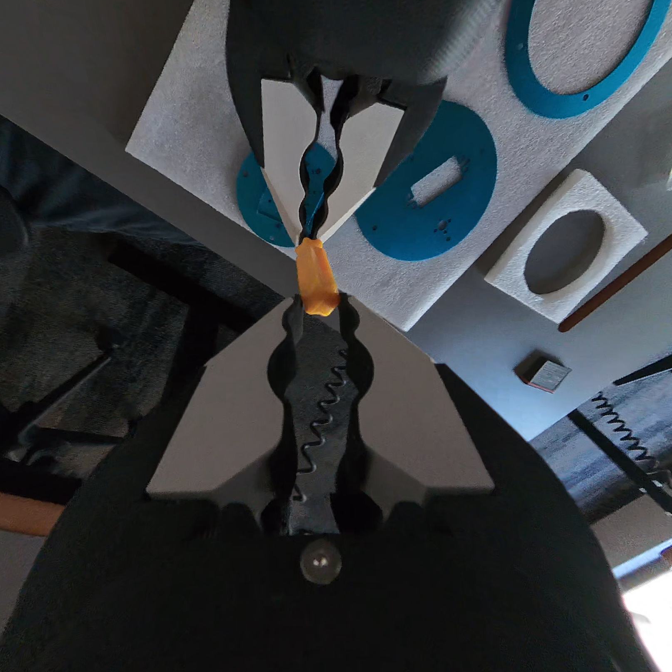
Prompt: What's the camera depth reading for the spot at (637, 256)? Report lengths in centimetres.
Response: 37

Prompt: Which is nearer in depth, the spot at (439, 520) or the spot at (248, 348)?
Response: spot at (439, 520)

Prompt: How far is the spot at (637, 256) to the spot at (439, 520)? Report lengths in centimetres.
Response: 45

